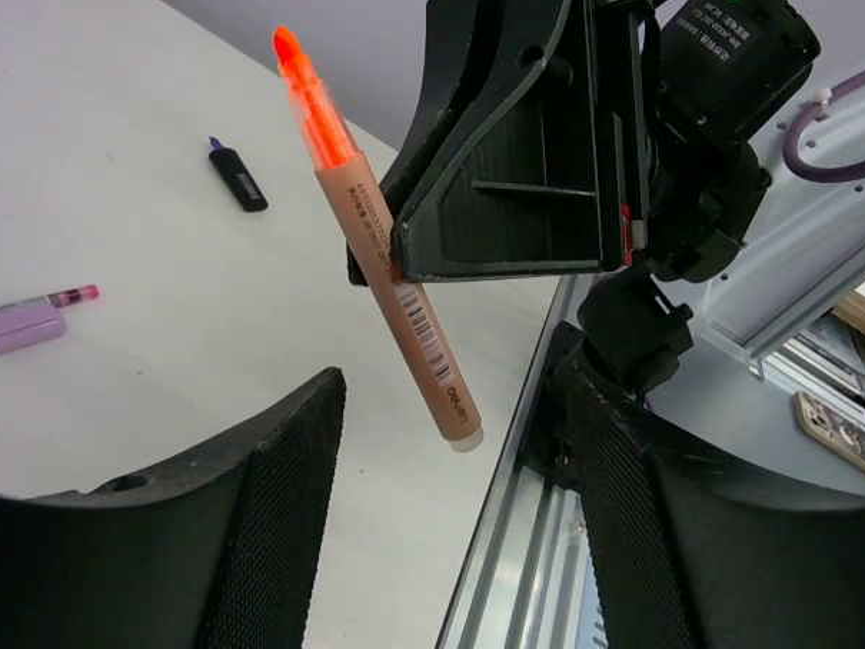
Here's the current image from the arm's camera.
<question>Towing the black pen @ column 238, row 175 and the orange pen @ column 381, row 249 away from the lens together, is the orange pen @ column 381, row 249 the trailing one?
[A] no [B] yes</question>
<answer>B</answer>
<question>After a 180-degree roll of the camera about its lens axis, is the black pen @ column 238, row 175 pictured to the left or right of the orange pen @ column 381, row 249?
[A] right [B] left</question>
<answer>A</answer>
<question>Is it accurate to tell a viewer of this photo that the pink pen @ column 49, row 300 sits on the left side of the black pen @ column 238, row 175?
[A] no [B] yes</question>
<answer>B</answer>
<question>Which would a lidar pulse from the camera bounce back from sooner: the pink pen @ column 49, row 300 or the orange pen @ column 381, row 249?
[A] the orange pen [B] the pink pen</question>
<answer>A</answer>
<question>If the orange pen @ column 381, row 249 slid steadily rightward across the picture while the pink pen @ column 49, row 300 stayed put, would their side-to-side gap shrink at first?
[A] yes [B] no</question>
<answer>B</answer>
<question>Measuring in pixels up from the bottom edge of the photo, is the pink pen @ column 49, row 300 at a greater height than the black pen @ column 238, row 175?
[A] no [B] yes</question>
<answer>A</answer>
